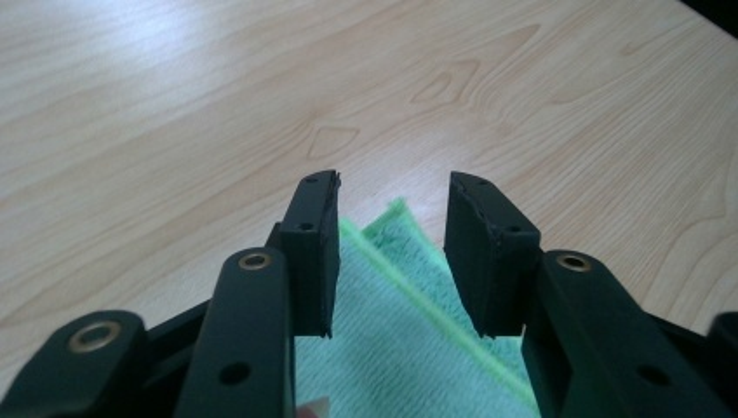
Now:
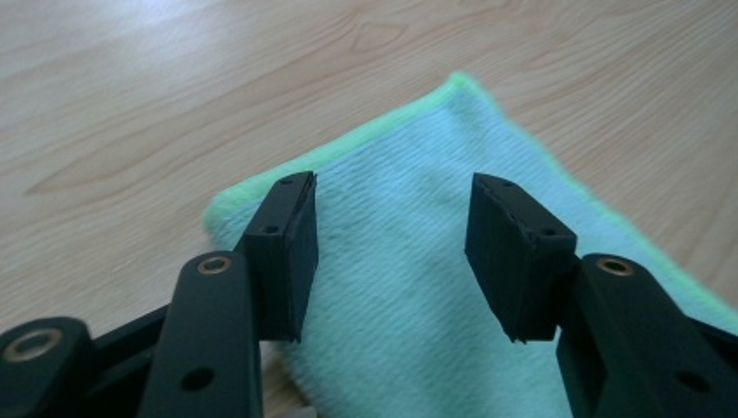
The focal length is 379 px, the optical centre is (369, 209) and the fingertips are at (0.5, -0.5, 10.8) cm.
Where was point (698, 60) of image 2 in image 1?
[630, 147]
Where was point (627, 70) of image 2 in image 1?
[564, 161]
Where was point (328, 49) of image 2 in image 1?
[284, 158]
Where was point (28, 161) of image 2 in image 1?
out of view
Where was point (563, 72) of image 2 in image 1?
[504, 167]
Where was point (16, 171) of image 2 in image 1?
out of view
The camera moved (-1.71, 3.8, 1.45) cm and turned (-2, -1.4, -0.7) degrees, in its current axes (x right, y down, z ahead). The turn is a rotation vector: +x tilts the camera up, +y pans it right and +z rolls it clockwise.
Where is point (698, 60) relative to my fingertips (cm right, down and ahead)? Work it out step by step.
Same point in image 1: (630, 147)
Lens distortion: small
Without the rotation = (630, 147) rotated by (2, 1.4, 0.7) degrees = (646, 135)
Shift in y = 135 − 60 = 75 px
Pixels from centre = 135 − 209 = -74 px
Depth = (focal length × move down − pixels from centre × move ahead) / shift = (379 × 3.8 − (-74) × 1.45) / 75 = (1440.2 − (-107.3)) / 75 = 1547.5 / 75 = 20.6 cm
Right of the camera ≈ 18.1 cm
Down from the camera ≈ -8.2 cm
Offset = (right, down, depth) − fingertips = (18.1, -8.2, 20.6) − (0.5, -0.5, 10.8) = (17.6, -7.7, 9.8) cm
Is that point where the fingertips would close? no
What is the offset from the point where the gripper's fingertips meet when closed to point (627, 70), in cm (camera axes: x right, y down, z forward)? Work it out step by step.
Same point in image 1: (564, 161)
Lens distortion: small
Without the rotation = (564, 161) rotated by (2, 1.4, 0.7) degrees = (578, 149)
Shift in y = 149 − 70 = 79 px
Pixels from centre = 149 − 209 = -60 px
Depth = (focal length × move down − pixels from centre × move ahead) / shift = (379 × 3.8 − (-60) × 1.45) / 79 = (1440.2 − (-87)) / 79 = 1527.2 / 79 = 19.3 cm
Right of the camera ≈ 13.3 cm
Down from the camera ≈ -7.2 cm
Offset = (right, down, depth) − fingertips = (13.3, -7.2, 19.3) − (0.5, -0.5, 10.8) = (12.8, -6.7, 8.5) cm
Is that point where the fingertips would close? no
